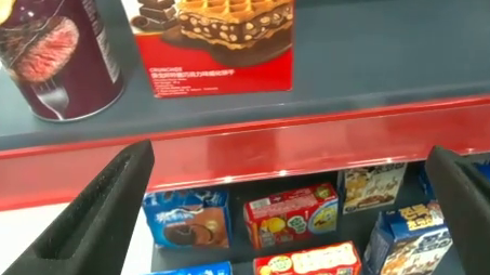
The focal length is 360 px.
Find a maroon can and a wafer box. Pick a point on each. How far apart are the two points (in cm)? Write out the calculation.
Maroon can: at (31, 12), depth ≈ 18.2 cm
Wafer box: at (210, 21), depth ≈ 19.8 cm
Gap in the image plane ≈ 9.1 cm
Depth gap = 19.8 − 18.2 = 1.6 cm
Distance = √(gap in the image plane² + depth gap²) = √(9.1² + 1.6²) = 9.2 cm
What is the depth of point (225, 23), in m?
0.20
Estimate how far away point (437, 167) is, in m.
0.12
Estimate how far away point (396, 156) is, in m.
0.25
